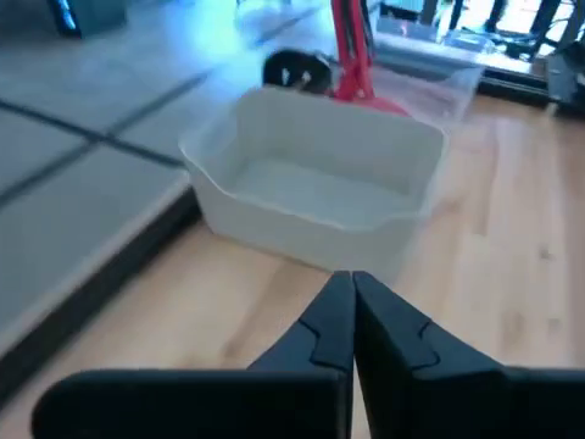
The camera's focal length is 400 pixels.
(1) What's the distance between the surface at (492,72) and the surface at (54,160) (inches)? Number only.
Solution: 74.5
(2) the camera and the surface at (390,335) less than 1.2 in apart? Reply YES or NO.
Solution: NO
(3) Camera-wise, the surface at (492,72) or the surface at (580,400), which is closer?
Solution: surface at (580,400)
